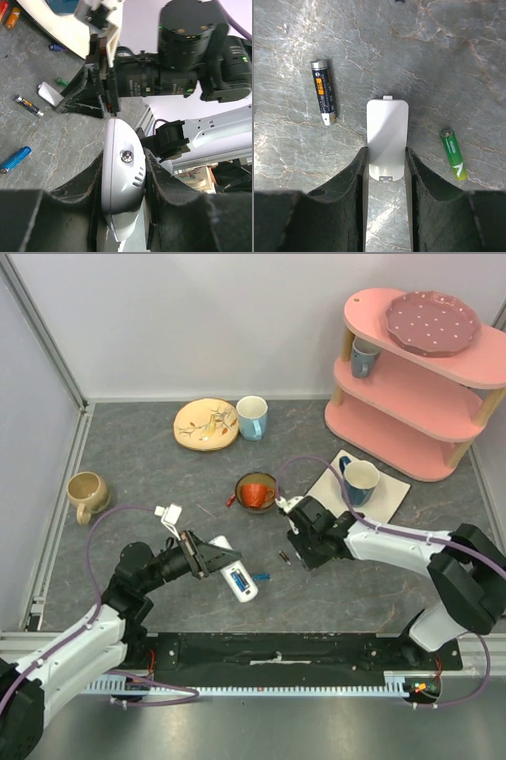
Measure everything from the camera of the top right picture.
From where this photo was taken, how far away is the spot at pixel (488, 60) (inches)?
5.0in

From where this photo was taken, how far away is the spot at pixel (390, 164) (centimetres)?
14.9cm

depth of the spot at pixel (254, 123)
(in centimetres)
15.4cm

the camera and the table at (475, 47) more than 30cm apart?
no

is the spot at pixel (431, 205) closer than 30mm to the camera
no

